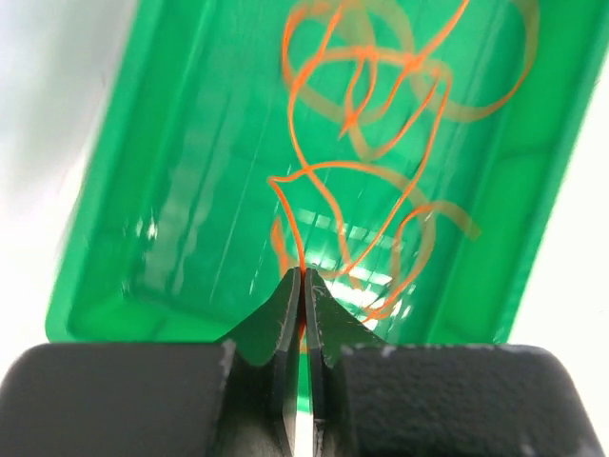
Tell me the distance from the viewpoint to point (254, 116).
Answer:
24.8cm.
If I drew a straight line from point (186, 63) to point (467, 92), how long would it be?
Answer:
19.3cm.
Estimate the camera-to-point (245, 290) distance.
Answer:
25.7cm.
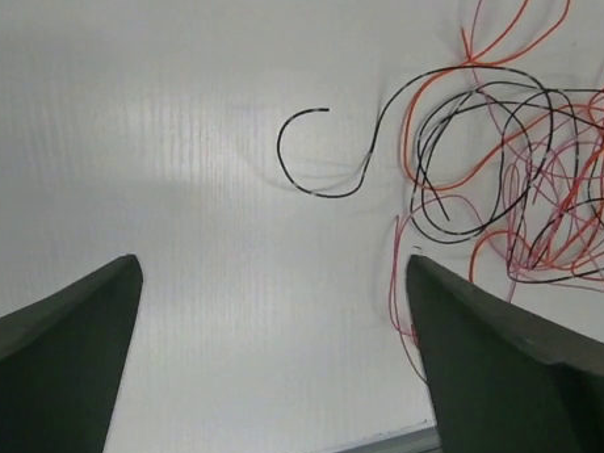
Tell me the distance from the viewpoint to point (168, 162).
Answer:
26.2cm.
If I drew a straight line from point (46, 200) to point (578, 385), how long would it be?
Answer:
24.1cm.
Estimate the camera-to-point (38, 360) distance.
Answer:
8.1cm.
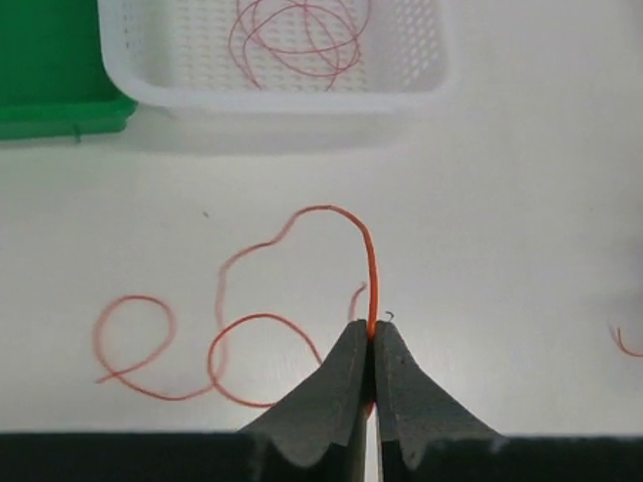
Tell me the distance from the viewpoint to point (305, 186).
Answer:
51.1cm.
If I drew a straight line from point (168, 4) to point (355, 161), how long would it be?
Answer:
21.9cm.
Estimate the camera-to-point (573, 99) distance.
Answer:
59.7cm.
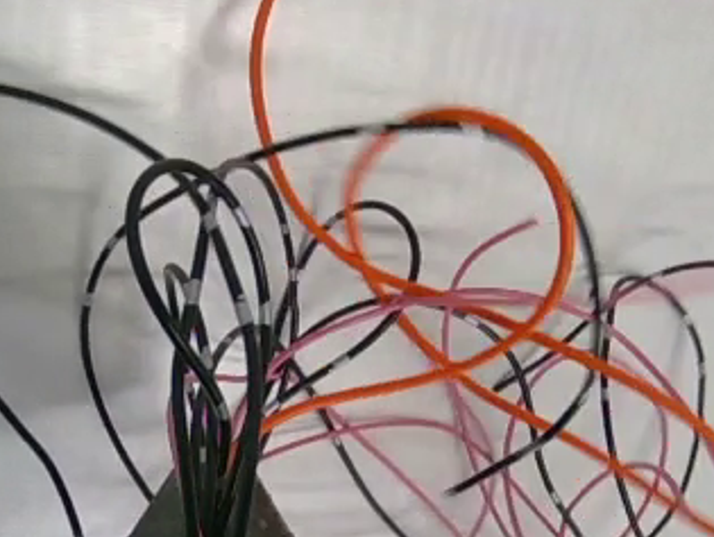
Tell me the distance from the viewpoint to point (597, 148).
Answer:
19.8cm.
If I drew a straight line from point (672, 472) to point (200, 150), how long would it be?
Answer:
16.3cm.
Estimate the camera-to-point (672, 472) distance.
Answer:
24.7cm.
